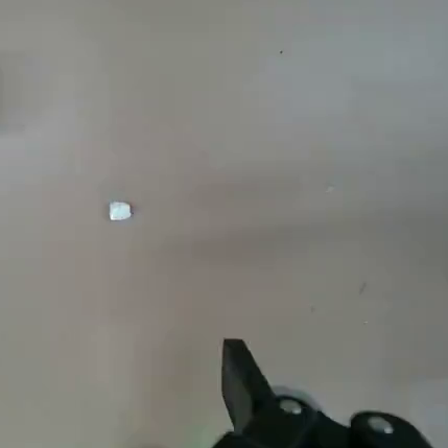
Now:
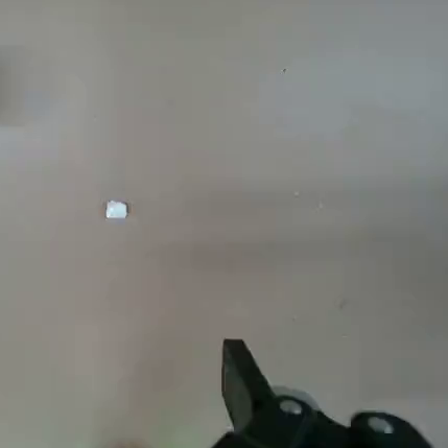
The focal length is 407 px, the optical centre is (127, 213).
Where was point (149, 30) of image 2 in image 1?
[138, 23]
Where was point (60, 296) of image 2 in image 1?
[69, 304]
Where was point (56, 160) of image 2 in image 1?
[54, 165]
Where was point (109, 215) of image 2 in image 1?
[112, 217]
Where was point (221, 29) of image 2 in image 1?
[212, 15]
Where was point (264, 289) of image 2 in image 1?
[280, 280]
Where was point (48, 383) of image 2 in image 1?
[65, 394]
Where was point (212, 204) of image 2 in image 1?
[218, 196]
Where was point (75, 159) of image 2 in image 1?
[73, 162]
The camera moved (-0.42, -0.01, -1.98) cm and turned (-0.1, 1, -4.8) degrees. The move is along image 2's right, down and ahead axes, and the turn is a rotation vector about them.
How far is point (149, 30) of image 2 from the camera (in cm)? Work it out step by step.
Match in image 1: (138, 23)
Lens distortion: small
Corrected for the turn = (138, 23) rotated by (0.1, -1, 4.8) degrees = (147, 24)
Shift in y = 24 - 30 = -6 px, too small to triangulate
Estimated depth: about 60.9 cm
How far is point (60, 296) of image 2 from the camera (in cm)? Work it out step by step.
Match in image 1: (69, 304)
Lens distortion: small
Corrected for the turn = (69, 304) rotated by (0.1, -1, 4.8) degrees = (54, 298)
Shift in x = 54 - 60 = -6 px, too small to triangulate
Estimated depth: about 67.0 cm
